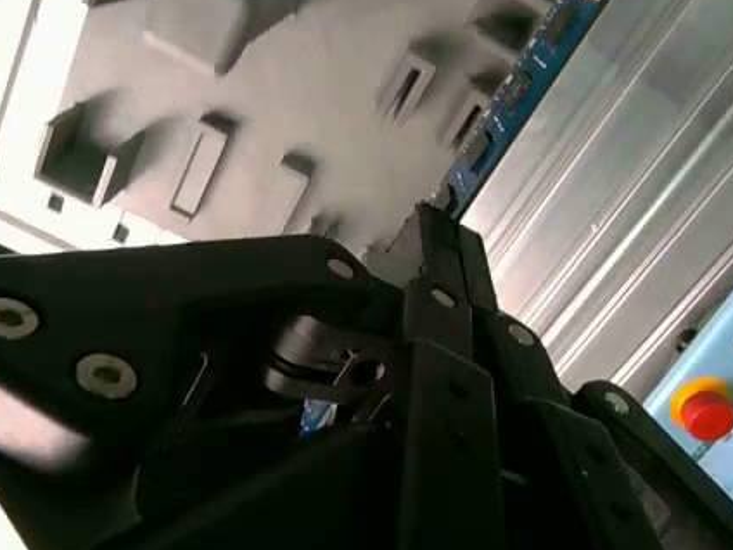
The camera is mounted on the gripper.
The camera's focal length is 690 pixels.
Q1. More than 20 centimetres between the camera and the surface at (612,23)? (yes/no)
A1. yes

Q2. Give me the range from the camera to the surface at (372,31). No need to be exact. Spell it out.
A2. thirty-five centimetres

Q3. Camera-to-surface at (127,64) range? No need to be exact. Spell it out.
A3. thirty-six centimetres

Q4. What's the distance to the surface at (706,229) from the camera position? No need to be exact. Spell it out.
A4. thirty-nine centimetres

